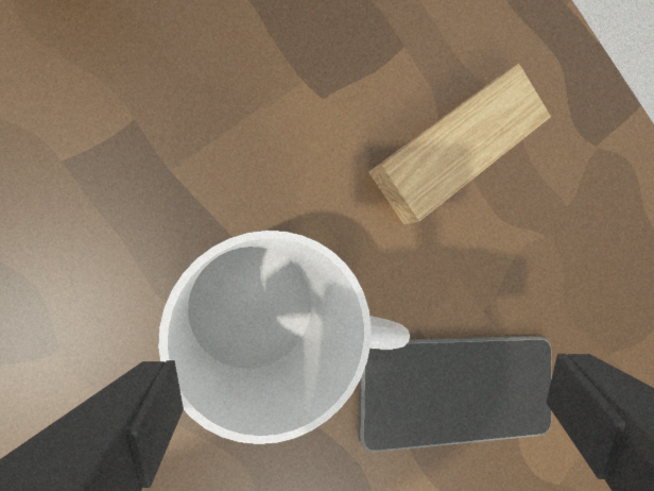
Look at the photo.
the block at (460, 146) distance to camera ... 28.6 cm
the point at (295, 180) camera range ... 28.2 cm
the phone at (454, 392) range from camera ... 29.7 cm
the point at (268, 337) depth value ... 27.0 cm
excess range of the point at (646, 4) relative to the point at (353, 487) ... 103.9 cm
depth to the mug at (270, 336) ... 27.0 cm
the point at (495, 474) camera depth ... 31.2 cm
